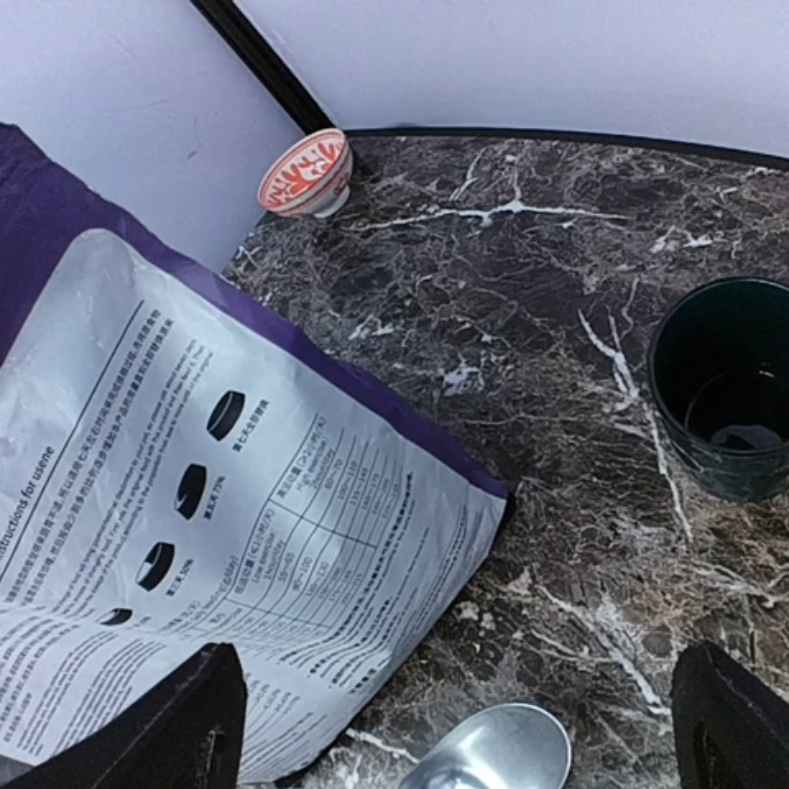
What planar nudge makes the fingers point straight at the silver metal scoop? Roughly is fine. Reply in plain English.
2 centimeters to the right and 15 centimeters down in the tool frame.
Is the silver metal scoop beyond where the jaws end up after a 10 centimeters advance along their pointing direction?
nope
